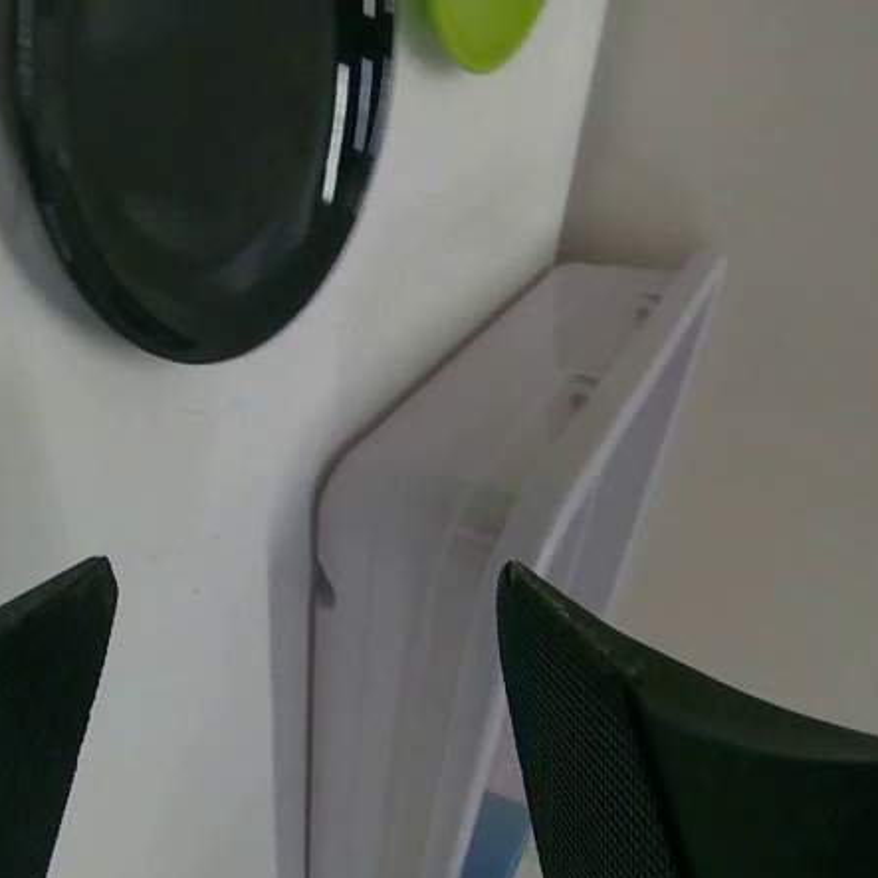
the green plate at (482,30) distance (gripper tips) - 26.6 cm
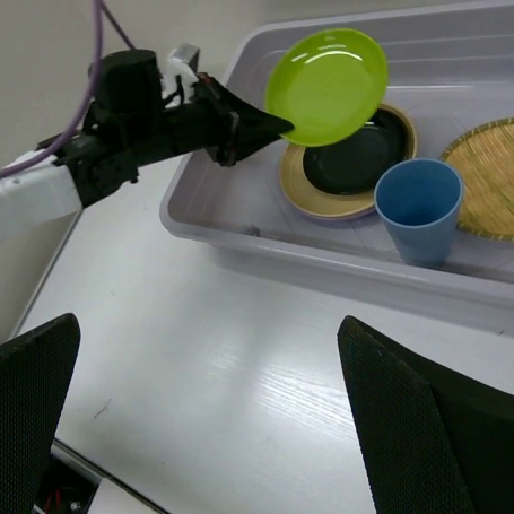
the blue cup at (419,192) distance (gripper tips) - 43.9 cm
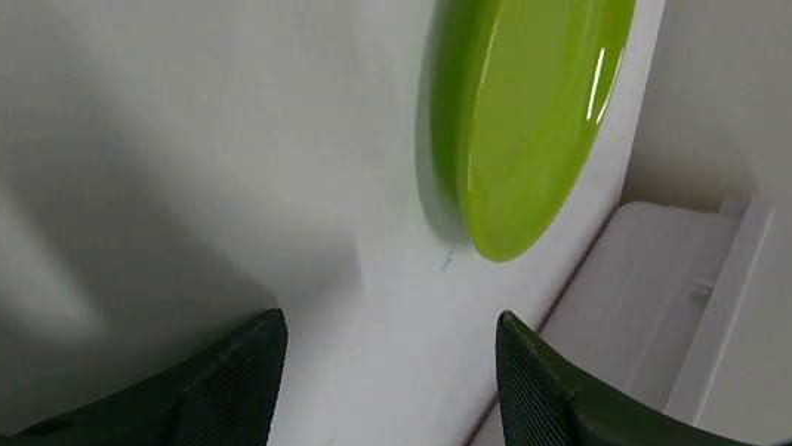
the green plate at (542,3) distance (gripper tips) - 13.3 cm
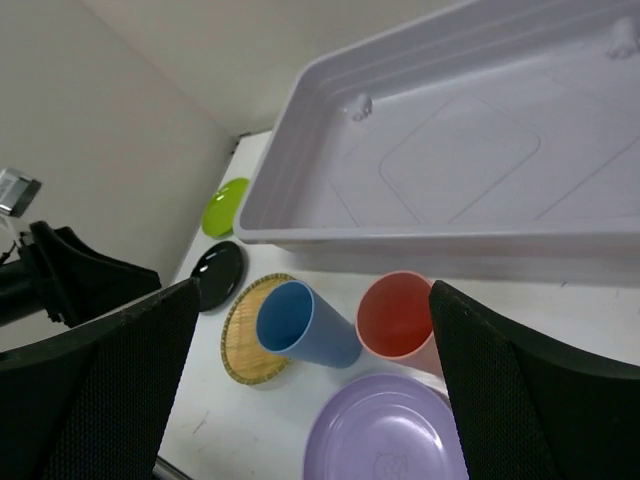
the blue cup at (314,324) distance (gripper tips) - 28.7 cm
